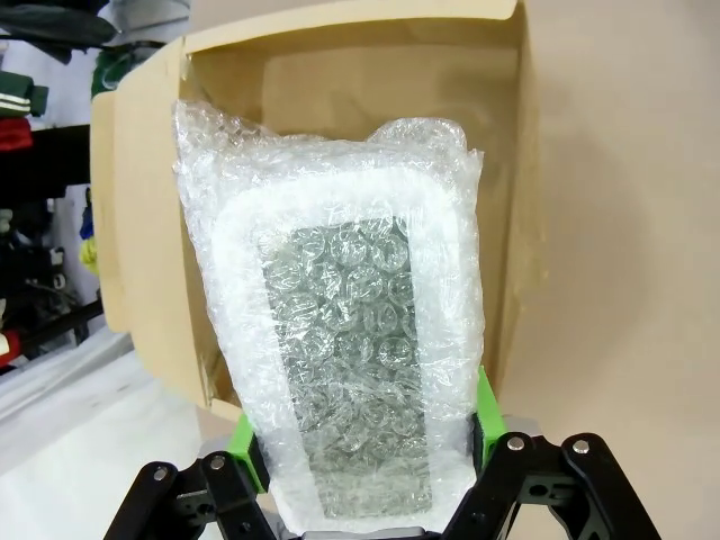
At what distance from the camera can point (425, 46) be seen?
0.748 feet

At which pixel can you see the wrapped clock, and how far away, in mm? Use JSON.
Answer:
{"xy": [349, 338], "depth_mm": 107}

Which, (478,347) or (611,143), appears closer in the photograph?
(478,347)

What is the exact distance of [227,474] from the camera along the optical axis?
0.093m

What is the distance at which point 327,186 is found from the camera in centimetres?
9.7

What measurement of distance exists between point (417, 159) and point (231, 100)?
0.197 m

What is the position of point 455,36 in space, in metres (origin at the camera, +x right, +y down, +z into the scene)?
(0.050, -0.131, 0.193)

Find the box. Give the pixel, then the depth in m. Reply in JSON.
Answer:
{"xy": [338, 68], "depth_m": 0.249}

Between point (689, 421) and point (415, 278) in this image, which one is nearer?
point (415, 278)

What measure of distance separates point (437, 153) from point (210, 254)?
6.5 centimetres

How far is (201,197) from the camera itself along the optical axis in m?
0.099

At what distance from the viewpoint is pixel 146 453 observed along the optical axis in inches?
51.45

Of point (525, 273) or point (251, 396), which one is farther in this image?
point (525, 273)

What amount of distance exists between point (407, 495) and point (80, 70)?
2111 mm

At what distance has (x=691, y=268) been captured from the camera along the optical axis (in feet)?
0.676

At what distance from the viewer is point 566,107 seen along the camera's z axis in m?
0.213

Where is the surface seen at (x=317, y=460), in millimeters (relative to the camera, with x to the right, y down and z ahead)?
(-14, 57, 118)

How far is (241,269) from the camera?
0.101 m

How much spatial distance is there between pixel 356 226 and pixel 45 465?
1.357 meters
